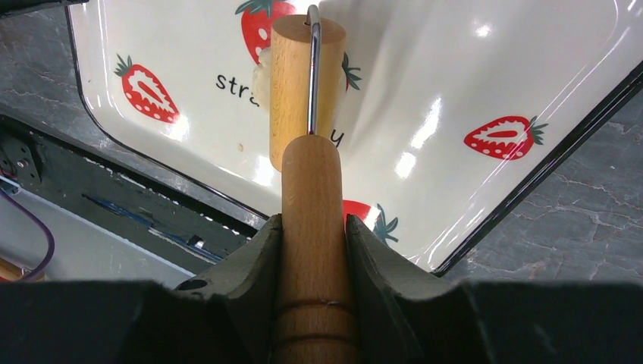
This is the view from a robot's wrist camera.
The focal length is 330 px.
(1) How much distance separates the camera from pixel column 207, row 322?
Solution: around 2.0 inches
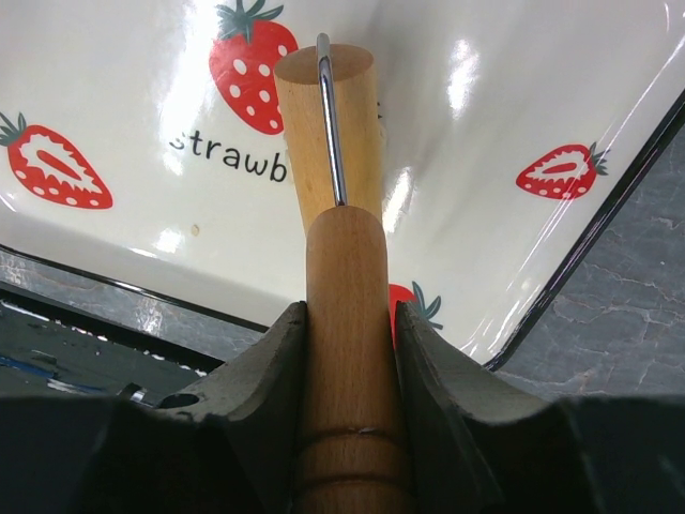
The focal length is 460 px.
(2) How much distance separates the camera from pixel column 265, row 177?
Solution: around 10.1 inches
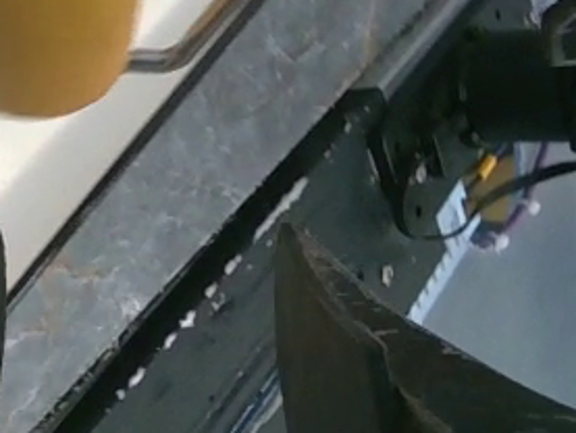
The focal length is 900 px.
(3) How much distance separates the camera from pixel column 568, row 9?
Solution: around 6.4 inches
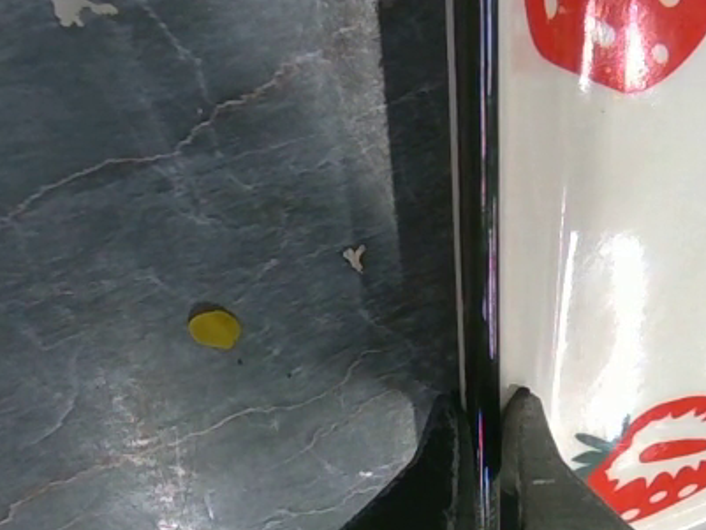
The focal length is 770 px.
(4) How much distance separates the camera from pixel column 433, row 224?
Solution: around 5.0 inches
